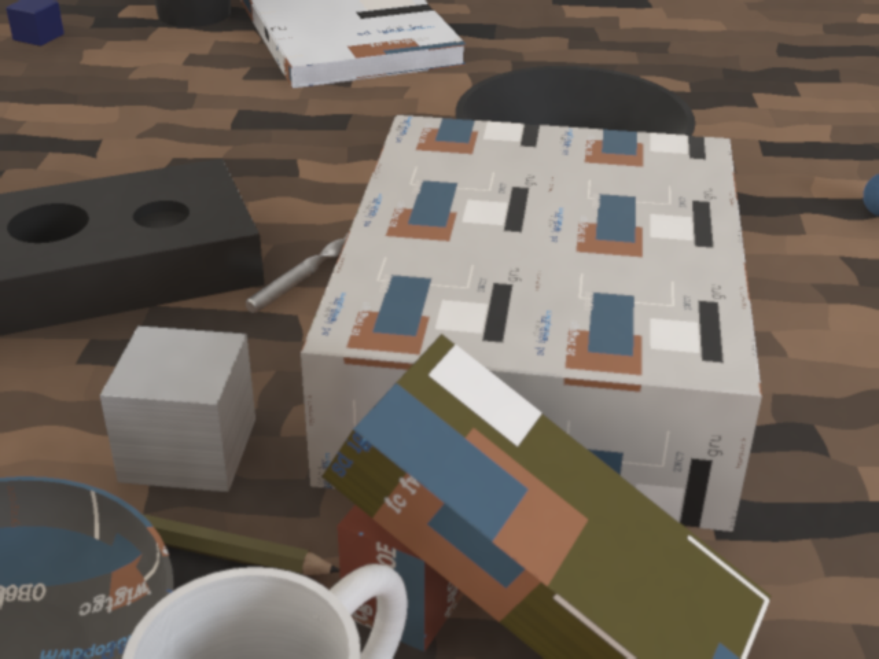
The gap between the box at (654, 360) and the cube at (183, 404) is 3.4 cm.
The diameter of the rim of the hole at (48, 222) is 4.2 cm.
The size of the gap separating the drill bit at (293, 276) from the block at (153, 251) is 0.8 cm.
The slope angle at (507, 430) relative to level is 27°.
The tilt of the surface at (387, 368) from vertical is 0°.
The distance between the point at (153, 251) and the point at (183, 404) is 14.6 cm.
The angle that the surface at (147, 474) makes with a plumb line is 0°.
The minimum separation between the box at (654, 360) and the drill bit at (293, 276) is 1.3 cm.
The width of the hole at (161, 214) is 3.0 cm.
